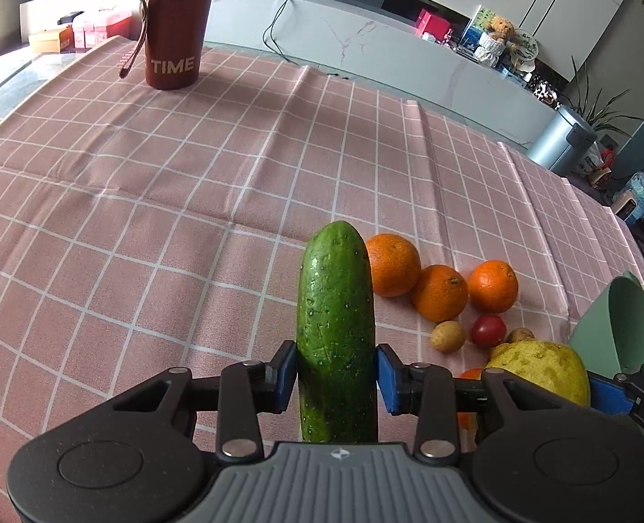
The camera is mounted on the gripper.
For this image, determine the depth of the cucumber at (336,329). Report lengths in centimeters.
12.2 centimeters

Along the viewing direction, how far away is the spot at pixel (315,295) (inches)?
5.0 inches

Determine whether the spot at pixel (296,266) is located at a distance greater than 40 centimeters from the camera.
No

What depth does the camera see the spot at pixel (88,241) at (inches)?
8.0 inches

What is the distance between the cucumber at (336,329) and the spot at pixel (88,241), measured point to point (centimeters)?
19.9 centimeters

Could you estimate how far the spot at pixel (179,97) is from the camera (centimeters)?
32.8 centimeters

